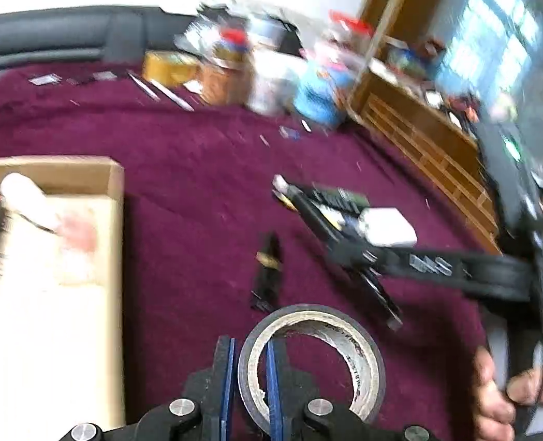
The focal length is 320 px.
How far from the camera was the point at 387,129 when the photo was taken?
4.264 ft

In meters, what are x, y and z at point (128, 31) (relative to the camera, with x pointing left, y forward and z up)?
(0.599, 1.124, 0.865)

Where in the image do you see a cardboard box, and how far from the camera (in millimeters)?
[114, 247], 187 millimeters

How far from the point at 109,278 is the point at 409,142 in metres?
1.251

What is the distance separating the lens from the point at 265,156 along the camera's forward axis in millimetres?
425

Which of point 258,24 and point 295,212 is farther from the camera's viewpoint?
point 258,24

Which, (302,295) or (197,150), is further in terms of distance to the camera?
(197,150)

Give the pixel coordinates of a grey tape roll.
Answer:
(358, 356)

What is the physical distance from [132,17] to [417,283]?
1483mm

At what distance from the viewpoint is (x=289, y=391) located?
0.265 ft

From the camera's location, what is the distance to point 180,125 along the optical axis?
0.423 metres

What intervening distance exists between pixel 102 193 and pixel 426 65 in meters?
1.442

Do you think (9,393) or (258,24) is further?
(258,24)

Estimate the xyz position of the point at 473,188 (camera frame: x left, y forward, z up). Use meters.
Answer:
(-0.694, 0.932, 0.133)

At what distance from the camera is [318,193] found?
1.172 feet

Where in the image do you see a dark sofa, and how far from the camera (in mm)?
[48,42], 977 mm

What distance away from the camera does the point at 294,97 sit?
0.556m

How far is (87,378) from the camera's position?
0.143 m

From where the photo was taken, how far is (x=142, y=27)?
3.770 ft

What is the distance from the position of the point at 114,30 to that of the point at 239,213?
1321 mm
